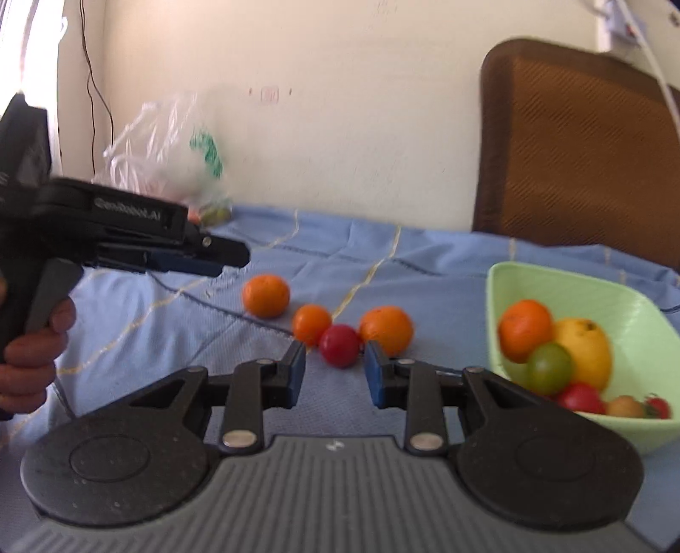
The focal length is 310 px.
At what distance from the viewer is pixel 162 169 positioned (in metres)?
0.461

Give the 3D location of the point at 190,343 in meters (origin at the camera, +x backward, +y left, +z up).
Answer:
(-0.226, 0.110, -0.055)

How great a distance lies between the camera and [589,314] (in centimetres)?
21.1

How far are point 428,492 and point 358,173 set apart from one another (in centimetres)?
43.5

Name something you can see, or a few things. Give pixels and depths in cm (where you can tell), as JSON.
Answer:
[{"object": "green bowl", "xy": [628, 306]}, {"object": "red fruit", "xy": [338, 346], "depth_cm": 20.2}]

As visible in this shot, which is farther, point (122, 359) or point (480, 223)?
point (480, 223)

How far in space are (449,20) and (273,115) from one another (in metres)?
0.300

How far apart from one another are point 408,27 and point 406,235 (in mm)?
288

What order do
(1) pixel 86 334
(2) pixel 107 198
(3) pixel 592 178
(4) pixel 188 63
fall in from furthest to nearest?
(4) pixel 188 63 > (3) pixel 592 178 > (1) pixel 86 334 > (2) pixel 107 198

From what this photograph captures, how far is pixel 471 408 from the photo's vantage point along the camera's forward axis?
0.073 m

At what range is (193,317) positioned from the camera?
258mm

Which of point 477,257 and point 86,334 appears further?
point 477,257

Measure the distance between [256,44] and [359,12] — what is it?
175 mm

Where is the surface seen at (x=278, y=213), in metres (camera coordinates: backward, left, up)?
(-0.490, 0.085, 0.094)

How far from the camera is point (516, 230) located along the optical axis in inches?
14.07

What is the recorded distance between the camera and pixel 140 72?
513 mm

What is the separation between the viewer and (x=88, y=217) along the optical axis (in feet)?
0.349

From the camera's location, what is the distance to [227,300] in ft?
0.939
